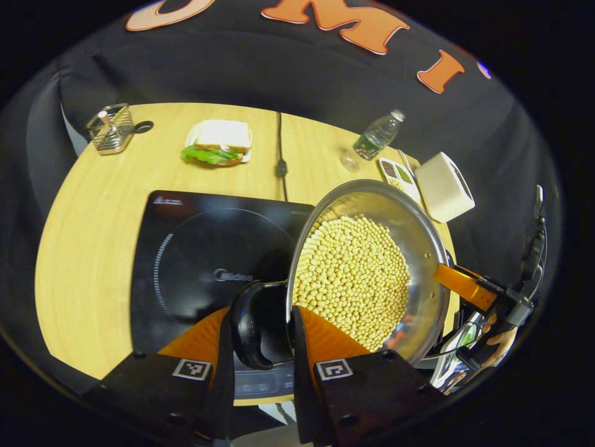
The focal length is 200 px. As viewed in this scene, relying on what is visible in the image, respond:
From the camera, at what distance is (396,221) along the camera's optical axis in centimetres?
26.3

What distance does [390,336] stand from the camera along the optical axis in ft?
0.66

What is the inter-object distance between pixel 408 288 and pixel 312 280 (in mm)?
169

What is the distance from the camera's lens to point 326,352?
0.08 m

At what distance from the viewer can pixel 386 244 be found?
0.26 m

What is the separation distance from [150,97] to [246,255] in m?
0.61

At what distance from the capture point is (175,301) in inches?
7.38

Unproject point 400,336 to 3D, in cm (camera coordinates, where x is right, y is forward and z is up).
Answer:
(14.7, 19.8, -16.6)

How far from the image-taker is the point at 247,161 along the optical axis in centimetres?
39.5

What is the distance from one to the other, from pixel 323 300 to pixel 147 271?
21.1 centimetres

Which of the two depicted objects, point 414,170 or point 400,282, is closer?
point 400,282

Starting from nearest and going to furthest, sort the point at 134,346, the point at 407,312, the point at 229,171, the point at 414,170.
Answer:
the point at 134,346 < the point at 407,312 < the point at 229,171 < the point at 414,170

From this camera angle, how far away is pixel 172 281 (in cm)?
19.7

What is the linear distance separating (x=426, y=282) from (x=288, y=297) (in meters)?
0.23

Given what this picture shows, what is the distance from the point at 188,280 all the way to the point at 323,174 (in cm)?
38.3

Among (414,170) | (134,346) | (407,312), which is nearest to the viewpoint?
(134,346)

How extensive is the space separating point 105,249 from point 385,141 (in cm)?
61.4

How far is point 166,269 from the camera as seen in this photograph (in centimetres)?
19.9

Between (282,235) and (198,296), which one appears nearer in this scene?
(198,296)

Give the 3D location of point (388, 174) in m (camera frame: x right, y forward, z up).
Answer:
(0.287, 0.554, 0.169)

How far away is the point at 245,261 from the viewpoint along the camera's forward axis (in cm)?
24.9

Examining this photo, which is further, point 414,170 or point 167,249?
point 414,170

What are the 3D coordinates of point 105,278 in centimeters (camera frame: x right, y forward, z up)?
(-28.6, 18.4, -9.8)
